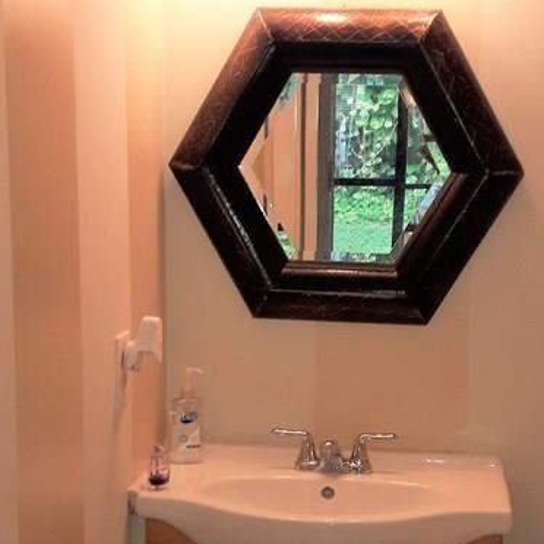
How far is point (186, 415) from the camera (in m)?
2.21
